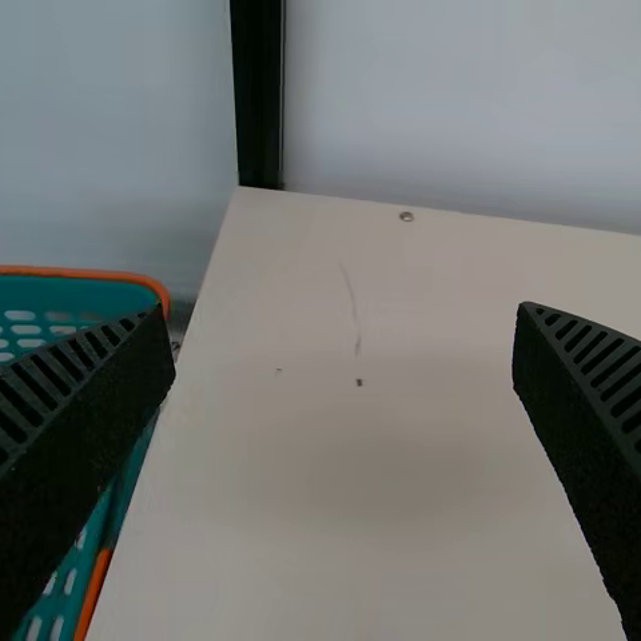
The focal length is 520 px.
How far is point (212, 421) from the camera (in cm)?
33.7
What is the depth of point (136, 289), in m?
0.464
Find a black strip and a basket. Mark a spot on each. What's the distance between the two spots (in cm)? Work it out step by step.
Black strip: pixel (263, 110), depth ≈ 46.3 cm
Basket: pixel (6, 310), depth ≈ 47.6 cm
Difference in the image plane ≈ 30.0 cm
Depth difference = 47.6 − 46.3 = 1.3 cm
Distance = √(difference in the image plane² + depth difference²) = √(30.0² + 1.3²) = 30.0 cm
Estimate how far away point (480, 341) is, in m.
0.418
